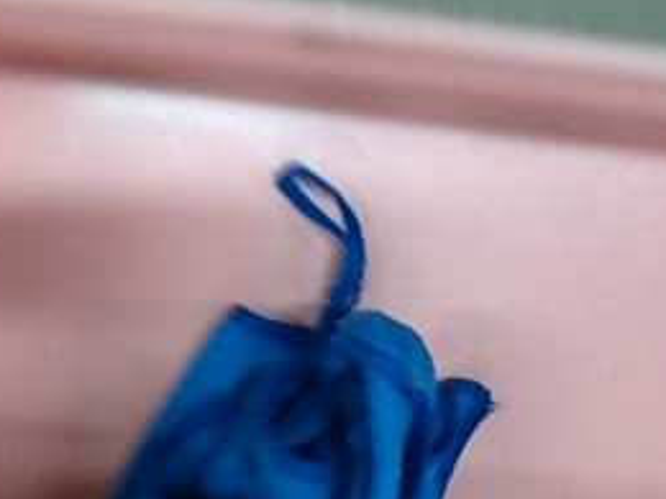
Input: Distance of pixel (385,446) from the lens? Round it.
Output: Roughly 25 centimetres.
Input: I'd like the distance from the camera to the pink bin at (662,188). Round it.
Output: Roughly 29 centimetres.
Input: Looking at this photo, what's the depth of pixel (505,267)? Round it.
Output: The camera is 29 centimetres from pixel (505,267).
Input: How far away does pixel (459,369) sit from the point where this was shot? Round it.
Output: 29 centimetres or so.
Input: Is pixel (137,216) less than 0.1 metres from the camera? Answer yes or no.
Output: no
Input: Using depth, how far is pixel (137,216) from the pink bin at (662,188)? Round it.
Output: Around 15 centimetres.
